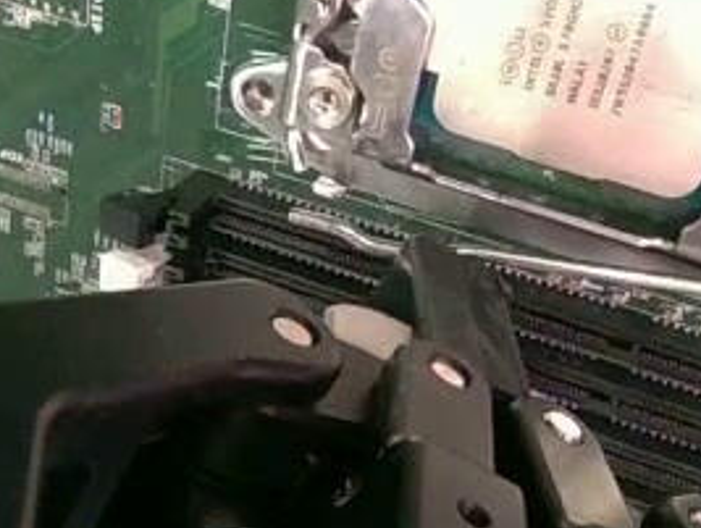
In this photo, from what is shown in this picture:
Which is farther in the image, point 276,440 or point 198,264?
point 198,264

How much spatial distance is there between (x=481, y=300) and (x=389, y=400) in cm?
3.5

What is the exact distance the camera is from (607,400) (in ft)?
0.55

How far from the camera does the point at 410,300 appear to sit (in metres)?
0.13

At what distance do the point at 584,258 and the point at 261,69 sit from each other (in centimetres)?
5.7

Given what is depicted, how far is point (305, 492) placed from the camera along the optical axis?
109 mm

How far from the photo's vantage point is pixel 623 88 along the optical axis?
13.9 centimetres

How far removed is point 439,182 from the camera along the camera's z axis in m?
0.16

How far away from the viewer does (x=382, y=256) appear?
0.17 meters

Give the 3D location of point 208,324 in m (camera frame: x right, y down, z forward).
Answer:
(-0.014, 0.006, 0.103)

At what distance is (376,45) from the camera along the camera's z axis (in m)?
0.15

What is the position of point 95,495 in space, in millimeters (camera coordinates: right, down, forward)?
(-23, 21, 93)

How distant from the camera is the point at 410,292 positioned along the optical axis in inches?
5.33

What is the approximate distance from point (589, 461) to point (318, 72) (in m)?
0.07

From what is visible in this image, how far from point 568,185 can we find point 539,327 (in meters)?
0.03

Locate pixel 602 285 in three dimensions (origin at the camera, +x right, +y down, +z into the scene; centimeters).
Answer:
(3.9, 0.3, 16.1)

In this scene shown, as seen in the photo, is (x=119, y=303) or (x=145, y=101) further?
(x=145, y=101)

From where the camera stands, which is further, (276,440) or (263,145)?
(263,145)

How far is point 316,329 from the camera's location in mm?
114
